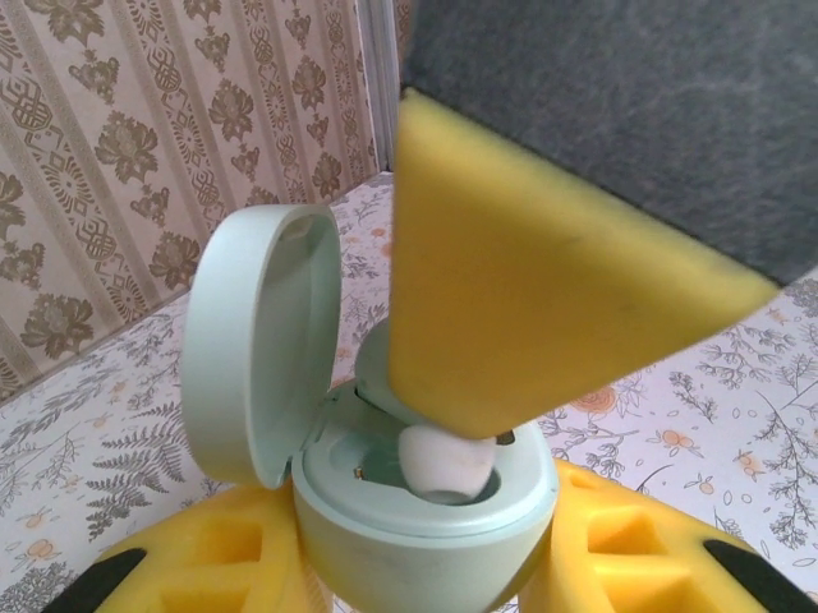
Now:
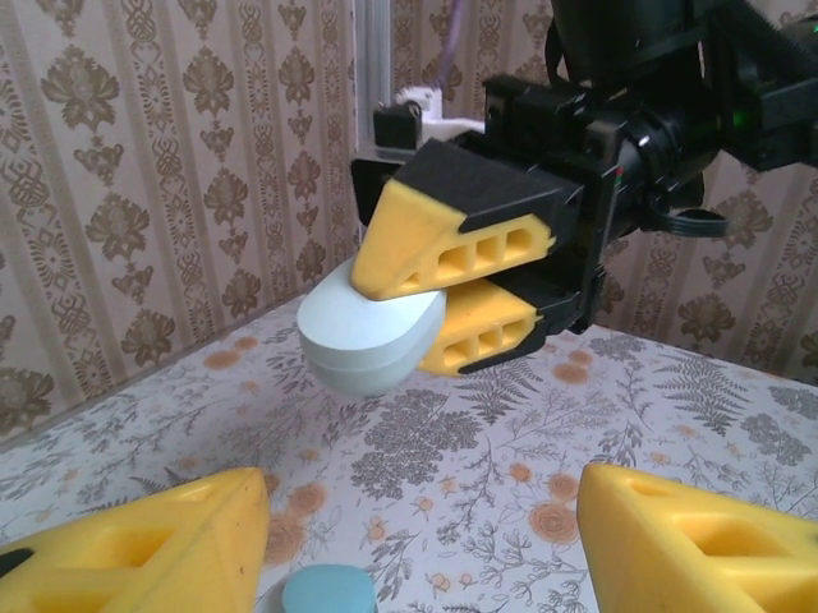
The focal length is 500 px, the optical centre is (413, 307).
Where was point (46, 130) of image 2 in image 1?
[35, 45]
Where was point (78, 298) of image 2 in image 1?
[100, 223]
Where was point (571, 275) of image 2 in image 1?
moved
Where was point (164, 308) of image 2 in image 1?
[186, 230]
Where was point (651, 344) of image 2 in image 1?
hidden
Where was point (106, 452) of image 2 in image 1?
[149, 365]
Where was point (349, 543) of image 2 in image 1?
hidden
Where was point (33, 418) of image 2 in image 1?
[79, 342]
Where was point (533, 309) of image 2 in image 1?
moved
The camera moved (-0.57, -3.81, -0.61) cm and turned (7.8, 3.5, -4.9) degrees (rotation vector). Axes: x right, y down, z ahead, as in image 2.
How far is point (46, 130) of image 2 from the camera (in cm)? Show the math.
Same point in image 1: (35, 45)
Lens distortion: small
Without the rotation = (35, 45) rotated by (-7.8, -3.5, 4.9) degrees = (32, 85)
Shift in y = 85 - 130 = -45 px
Pixels from centre = 85 - 307 = -222 px
Depth = (focal length × move down - pixels from centre × move ahead) / shift = (500 × (-3.81) - (-222) × (-0.61)) / (-45) = (-1905 - 135.42) / (-45) = -2040.42 / (-45) = 45.3 cm
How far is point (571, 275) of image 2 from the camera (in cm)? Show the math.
Same point in image 1: it moved, so can't triangulate
Depth by eye ≈ 19.3 cm
